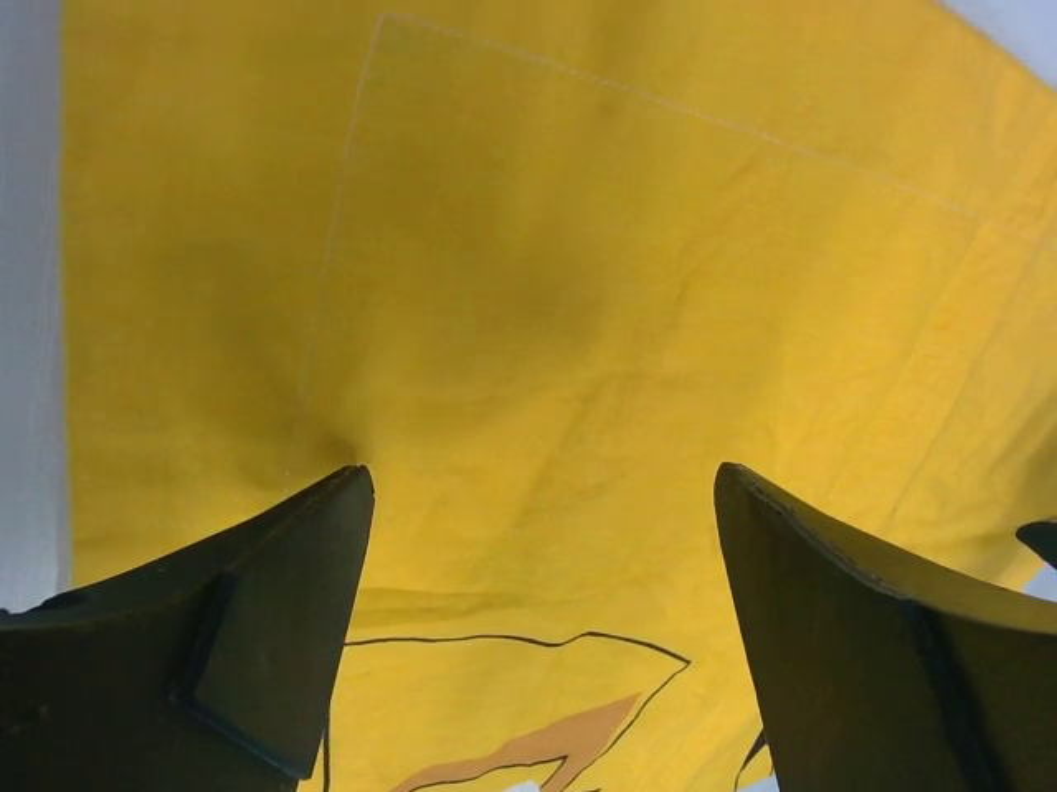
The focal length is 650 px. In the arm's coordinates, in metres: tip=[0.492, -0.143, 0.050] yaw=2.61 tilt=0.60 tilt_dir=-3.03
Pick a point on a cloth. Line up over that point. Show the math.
Cloth: pixel (545, 259)
Spot straight below the gripper: (499, 431)
Gap right in the image ≈ 0.013 m
Gap up in the image ≈ 0.043 m
Image right, in the arm's axes = (cos(yaw), sin(yaw)) = (cos(2.61), sin(2.61)) = (-0.862, 0.507)
Image up, in the arm's axes = (-sin(yaw), cos(yaw)) = (-0.507, -0.862)
Move = gap right · image right + gap up · image up = 0.013 · (-0.862, 0.507) + 0.043 · (-0.507, -0.862) = (-0.033, -0.030) m
New position = tip + move = (0.492, -0.143) + (-0.033, -0.030) = (0.459, -0.173) m
Length of the move = √((-0.033)² + (-0.030)²) = 0.045 m
Lined up before the move (within 0.02 m)? 0.045 ≥ 0.02, so no
